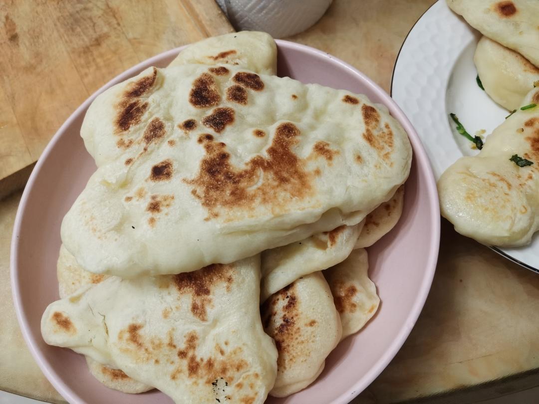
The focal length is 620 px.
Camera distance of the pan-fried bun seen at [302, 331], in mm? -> roughly 344 mm
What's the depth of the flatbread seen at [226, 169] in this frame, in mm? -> roughly 322 mm
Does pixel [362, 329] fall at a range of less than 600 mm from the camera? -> yes
